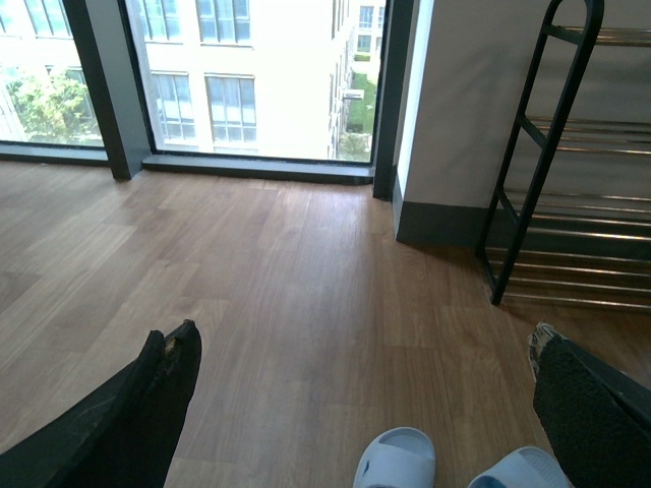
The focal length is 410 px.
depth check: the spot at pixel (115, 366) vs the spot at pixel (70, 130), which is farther spot at pixel (70, 130)
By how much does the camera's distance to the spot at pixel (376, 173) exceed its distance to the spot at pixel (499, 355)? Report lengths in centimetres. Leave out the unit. 52.2
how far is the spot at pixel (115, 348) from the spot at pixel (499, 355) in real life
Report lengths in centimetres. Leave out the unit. 68.8
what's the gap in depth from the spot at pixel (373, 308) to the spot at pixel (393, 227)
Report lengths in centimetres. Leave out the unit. 28.5
